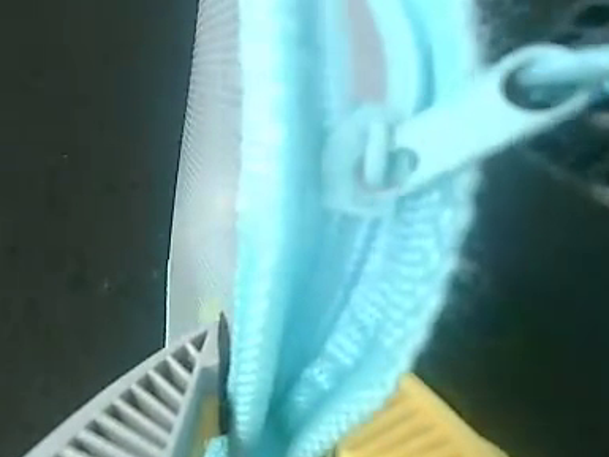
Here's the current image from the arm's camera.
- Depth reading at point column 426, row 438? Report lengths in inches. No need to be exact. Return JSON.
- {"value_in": 4}
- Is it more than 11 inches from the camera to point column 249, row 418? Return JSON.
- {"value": false}
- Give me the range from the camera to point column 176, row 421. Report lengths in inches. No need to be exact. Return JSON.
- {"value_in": 4}
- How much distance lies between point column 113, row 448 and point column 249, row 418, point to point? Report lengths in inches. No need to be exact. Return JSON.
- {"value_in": 1}
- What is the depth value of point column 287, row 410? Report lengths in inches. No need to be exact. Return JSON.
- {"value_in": 4}
